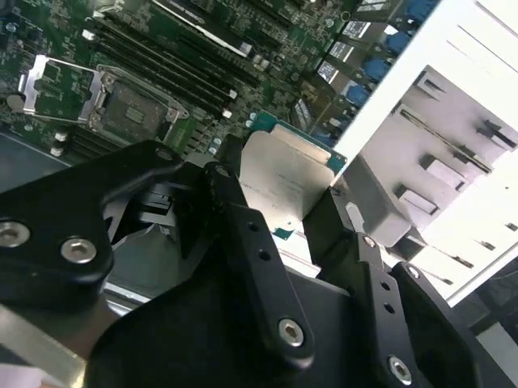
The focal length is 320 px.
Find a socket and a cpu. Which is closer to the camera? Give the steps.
Socket: at (129, 109), depth ≈ 34.6 cm
Cpu: at (281, 179), depth ≈ 14.2 cm
Depths: 14.2 < 34.6
Answer: cpu
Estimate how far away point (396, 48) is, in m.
0.203
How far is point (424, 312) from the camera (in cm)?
9.9
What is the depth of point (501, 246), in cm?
45.5
